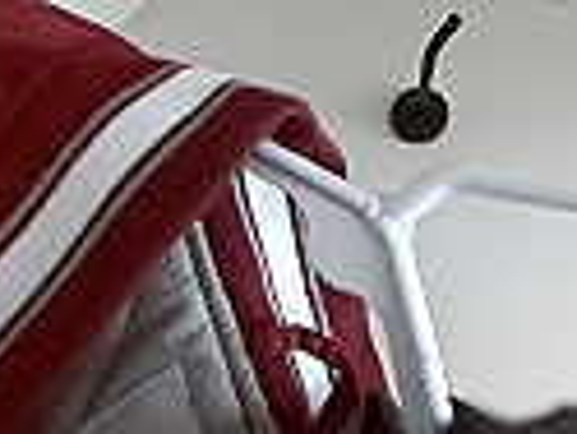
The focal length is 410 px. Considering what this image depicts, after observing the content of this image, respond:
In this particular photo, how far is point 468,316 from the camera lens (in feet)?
0.962

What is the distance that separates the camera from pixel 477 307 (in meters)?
0.291

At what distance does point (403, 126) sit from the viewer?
29.3cm

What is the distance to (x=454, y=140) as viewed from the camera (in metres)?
0.297

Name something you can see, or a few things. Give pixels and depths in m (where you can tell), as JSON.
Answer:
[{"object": "striped maroon collar", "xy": [90, 200]}, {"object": "white hanger", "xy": [403, 242]}, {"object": "black hook", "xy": [426, 108], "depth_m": 0.290}]

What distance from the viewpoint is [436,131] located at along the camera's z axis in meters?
0.290
